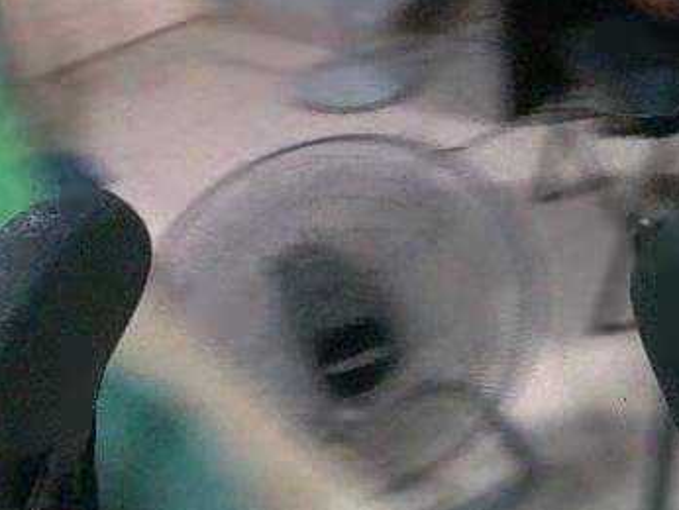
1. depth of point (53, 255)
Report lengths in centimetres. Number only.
7.7
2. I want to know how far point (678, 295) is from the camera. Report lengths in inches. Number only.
3.6
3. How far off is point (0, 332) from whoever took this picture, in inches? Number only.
2.6
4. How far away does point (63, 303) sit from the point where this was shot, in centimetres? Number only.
7.7
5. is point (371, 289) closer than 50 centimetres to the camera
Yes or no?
No
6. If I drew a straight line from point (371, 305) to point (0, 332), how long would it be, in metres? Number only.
0.821
